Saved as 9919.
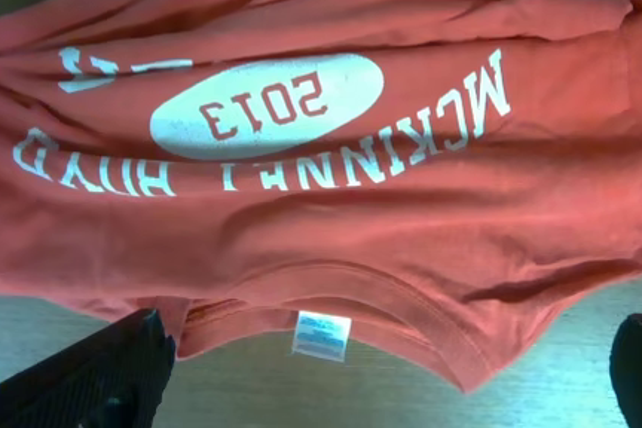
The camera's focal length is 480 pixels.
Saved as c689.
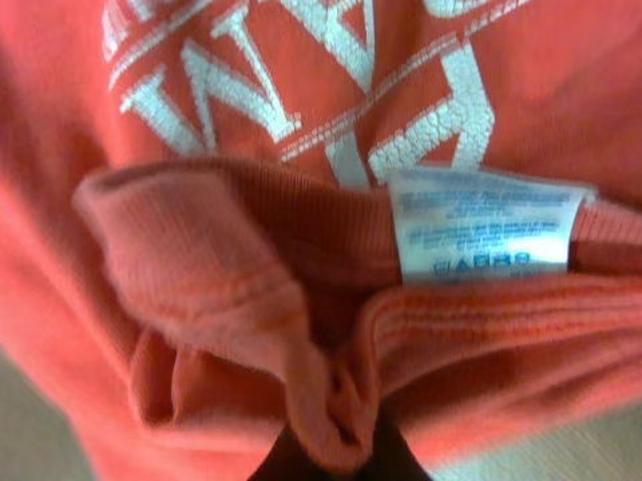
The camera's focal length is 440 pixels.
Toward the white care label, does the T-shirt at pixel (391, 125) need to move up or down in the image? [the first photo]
down
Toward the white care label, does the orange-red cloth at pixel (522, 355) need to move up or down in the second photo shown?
up
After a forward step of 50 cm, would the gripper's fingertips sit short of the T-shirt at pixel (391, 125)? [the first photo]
No
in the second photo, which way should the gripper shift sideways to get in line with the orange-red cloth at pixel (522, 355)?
right
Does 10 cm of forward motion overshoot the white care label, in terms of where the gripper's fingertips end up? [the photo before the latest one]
No
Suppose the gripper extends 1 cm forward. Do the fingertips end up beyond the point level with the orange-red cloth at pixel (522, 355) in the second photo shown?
No
